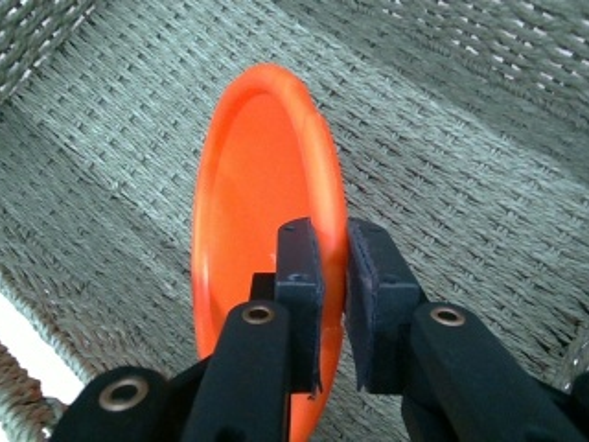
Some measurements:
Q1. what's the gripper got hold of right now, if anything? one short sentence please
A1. it's gripping the rim of an orange plate-like disc.

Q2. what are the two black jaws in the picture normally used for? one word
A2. gripping

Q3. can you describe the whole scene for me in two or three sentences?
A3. a black two-fingered gripper is pinching the rim of a bright orange, round, dish-like object that's tilted up on its edge. behind it is a grey-green woven surface that looks like the inside of a basket or a wicker seat. a bright white patch shows at the lower left, past the woven edge.

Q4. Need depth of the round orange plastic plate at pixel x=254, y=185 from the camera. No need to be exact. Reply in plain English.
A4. The camera is separated from the round orange plastic plate at pixel x=254, y=185 by 192 millimetres.

